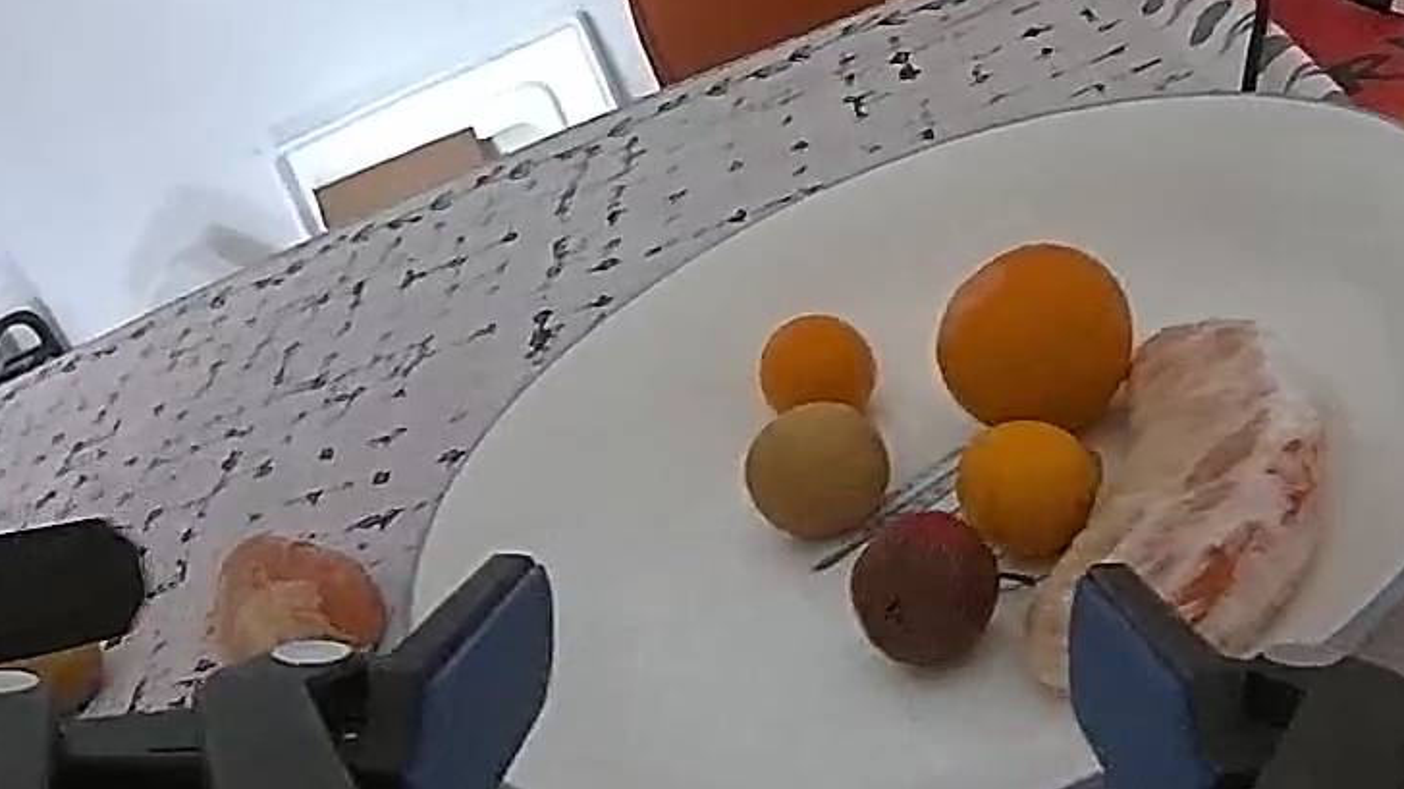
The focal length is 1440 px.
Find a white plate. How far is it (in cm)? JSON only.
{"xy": [1381, 207], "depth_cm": 25.1}
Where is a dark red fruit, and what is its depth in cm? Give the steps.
Pixel: (922, 587)
Opposite edges: (877, 650), (975, 533)
Size in pixels = √((975 - 877)² + (650 - 533)²) = 153 px
Real size ≈ 2.5 cm
Distance = focal length · real size / size in pixels = 1440 · 2.5 / 153 = 23.5 cm
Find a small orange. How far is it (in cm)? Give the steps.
Pixel: (816, 365)
Opposite edges: (756, 366), (873, 357)
Size in pixels = √((873 - 756)² + (366 - 357)²) = 117 px
Real size ≈ 2.5 cm
Distance = focal length · real size / size in pixels = 1440 · 2.5 / 117 = 30.8 cm
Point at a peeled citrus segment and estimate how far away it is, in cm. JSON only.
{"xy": [1227, 496], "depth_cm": 20.9}
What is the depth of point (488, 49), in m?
1.827
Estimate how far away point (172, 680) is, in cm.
33.4
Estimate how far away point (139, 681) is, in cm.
33.9
